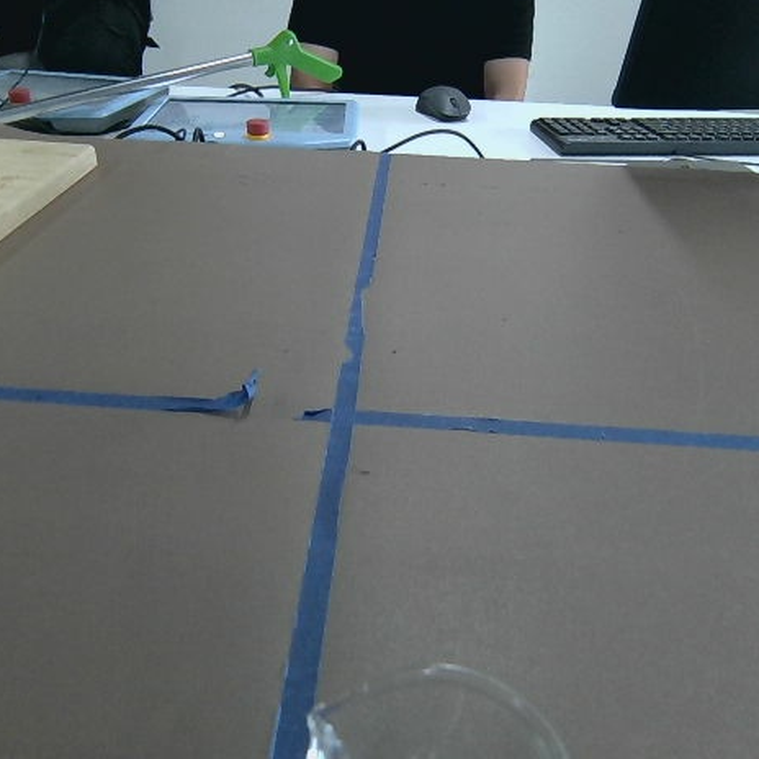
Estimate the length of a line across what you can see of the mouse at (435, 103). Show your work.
Real size ~ 8.0 cm
Edges: (417, 103), (468, 103)
Size in the image = 468 - 417 = 51 px
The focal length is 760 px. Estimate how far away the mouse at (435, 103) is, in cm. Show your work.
Depth = focal length * real size / size in the image = 760 * 8.0 / 51 = 119.2 cm
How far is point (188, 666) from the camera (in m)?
0.23
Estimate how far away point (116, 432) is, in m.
0.32
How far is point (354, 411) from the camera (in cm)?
33.9
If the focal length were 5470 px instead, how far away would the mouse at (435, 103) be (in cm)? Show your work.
Depth = focal length * real size / size in the image = 5470 * 8.0 / 51 = 858.0 cm
